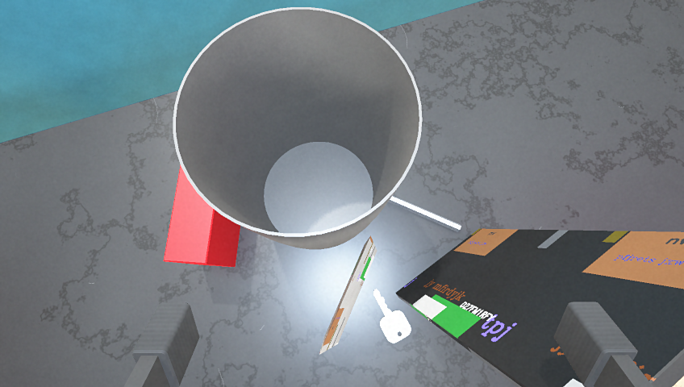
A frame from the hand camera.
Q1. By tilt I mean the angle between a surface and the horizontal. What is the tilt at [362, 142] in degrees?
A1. approx. 86 deg

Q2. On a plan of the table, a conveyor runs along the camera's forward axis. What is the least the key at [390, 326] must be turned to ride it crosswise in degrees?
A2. approx. 61 deg

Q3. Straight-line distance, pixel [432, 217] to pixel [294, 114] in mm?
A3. approx. 155 mm

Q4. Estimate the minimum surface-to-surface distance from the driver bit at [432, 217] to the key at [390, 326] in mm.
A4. approx. 78 mm

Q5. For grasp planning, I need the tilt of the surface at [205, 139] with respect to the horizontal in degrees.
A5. approx. 89 deg

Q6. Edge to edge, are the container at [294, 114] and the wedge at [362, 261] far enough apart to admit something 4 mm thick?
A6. yep

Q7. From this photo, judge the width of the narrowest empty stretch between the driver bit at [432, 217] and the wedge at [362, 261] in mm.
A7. approx. 46 mm

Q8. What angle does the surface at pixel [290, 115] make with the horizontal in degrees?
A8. approx. 87 deg

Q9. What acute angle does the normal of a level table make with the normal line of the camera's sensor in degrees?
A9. approx. 13 deg

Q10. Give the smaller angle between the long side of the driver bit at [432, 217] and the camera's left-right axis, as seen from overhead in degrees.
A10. approx. 24 deg

